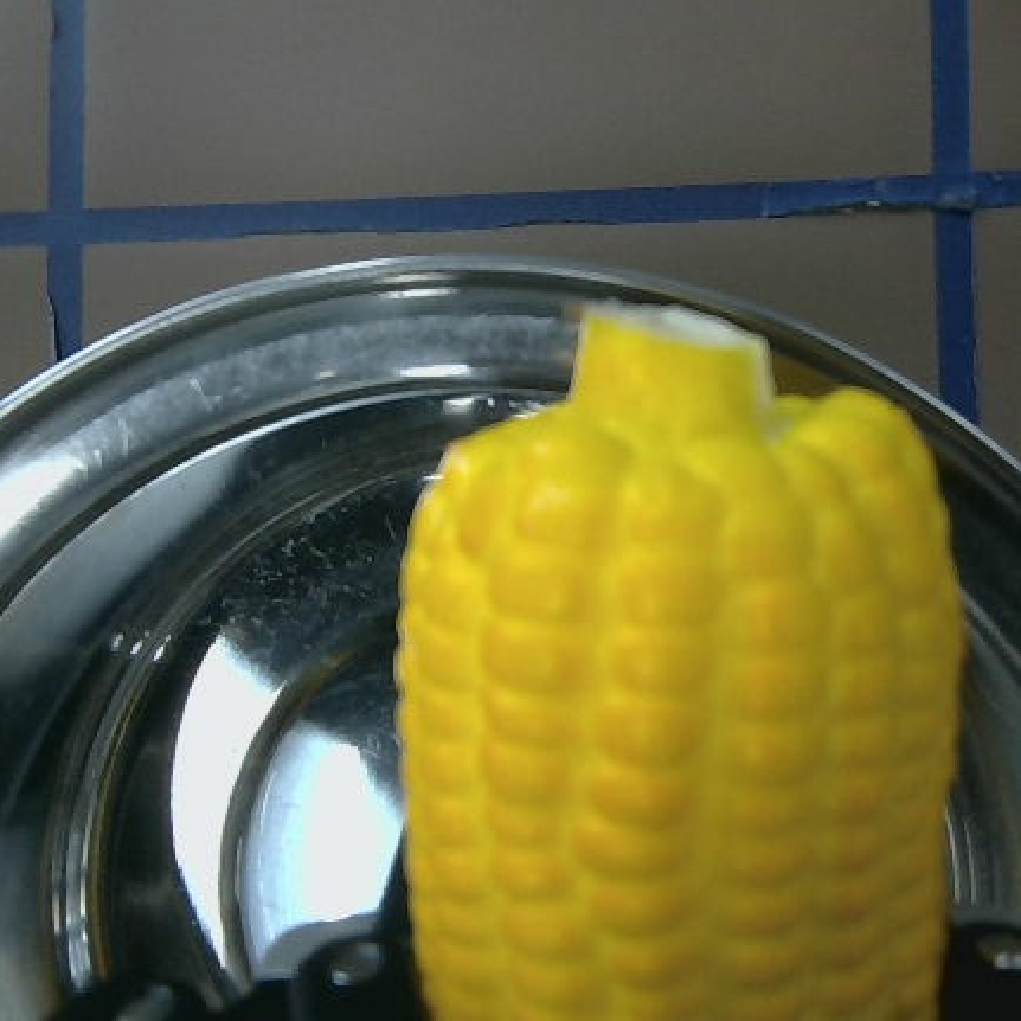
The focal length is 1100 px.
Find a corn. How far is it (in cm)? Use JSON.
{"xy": [681, 655], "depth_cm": 10.3}
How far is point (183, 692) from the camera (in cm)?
23.8
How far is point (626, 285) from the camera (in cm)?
17.4
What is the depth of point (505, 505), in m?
0.107
